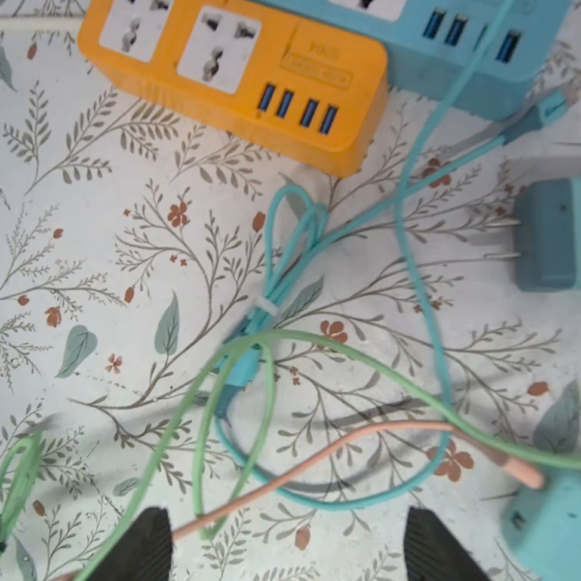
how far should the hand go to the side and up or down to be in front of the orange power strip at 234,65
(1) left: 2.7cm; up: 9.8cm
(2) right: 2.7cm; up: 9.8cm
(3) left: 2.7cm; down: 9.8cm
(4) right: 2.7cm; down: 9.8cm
1
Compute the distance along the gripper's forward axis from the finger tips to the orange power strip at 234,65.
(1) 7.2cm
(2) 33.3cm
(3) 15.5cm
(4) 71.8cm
3
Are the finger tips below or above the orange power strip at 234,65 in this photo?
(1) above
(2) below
2
